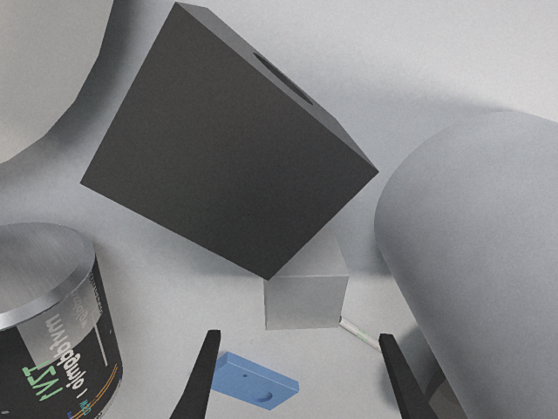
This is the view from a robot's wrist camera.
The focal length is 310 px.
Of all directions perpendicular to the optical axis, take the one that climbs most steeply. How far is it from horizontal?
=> 32°
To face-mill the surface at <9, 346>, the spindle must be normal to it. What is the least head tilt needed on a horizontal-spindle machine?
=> 60°
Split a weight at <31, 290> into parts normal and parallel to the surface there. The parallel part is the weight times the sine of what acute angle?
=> 90°
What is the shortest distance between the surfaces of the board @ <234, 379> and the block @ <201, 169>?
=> 0.142 metres
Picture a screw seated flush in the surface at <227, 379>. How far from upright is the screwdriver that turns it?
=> 0°
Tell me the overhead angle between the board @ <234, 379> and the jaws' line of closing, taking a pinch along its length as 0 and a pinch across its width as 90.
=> 41°
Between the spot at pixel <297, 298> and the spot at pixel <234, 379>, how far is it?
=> 0.141 metres
